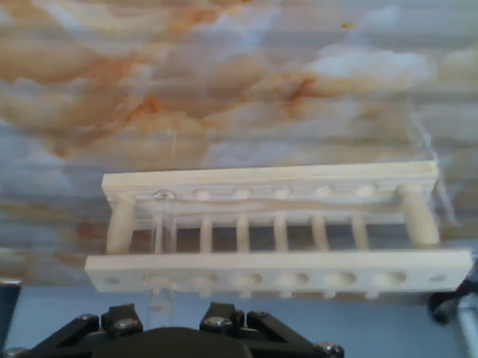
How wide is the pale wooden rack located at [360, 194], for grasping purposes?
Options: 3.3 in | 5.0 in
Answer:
3.3 in
